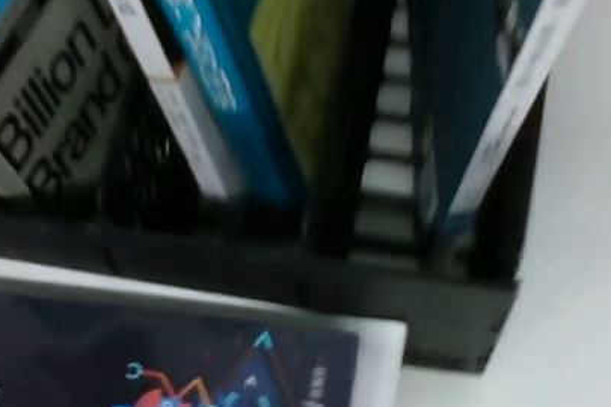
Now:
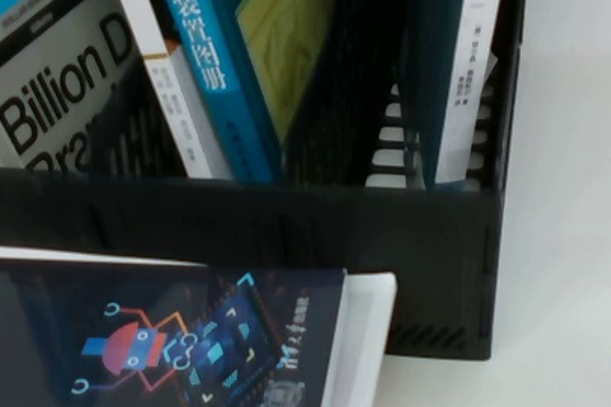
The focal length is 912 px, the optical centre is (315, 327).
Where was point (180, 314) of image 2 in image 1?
[201, 380]
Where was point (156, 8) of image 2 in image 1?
[161, 43]
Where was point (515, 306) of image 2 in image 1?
[515, 308]
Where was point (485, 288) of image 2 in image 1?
[491, 336]
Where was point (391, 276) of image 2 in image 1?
[402, 326]
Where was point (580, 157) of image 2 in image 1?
[594, 112]
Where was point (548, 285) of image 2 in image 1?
[549, 282]
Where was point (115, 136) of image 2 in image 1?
[118, 155]
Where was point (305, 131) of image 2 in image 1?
[321, 180]
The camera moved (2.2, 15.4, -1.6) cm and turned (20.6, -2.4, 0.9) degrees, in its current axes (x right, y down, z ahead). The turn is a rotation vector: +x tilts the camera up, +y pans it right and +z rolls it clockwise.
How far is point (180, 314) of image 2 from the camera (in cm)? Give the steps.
Same point in image 1: (201, 380)
Lens distortion: small
With the camera's turn undone = (201, 380) rotated by (-20.6, 2.4, -0.9) degrees = (235, 732)
Parallax in y = 732 − 314 = 418 px
Pixels from centre = 732 − 327 = 405 px
Depth = (focal length × move down − pixels from centre × move ahead) ÷ parallax = (912 × 15.4 − 405 × (-1.6)) ÷ 418 = (14044.8 − (-648)) ÷ 418 = 14692.8 ÷ 418 = 35.2 cm
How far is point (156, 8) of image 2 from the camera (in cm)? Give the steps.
Same point in image 1: (161, 43)
Lens distortion: small
With the camera's turn undone = (161, 43) rotated by (-20.6, 2.4, -0.9) degrees = (204, 382)
Parallax in y = 382 − 8 = 374 px
Pixels from centre = 382 − 327 = 55 px
Depth = (focal length × move down − pixels from centre × move ahead) ÷ parallax = (912 × 15.4 − 55 × (-1.6)) ÷ 374 = (14044.8 − (-88)) ÷ 374 = 14132.8 ÷ 374 = 37.8 cm
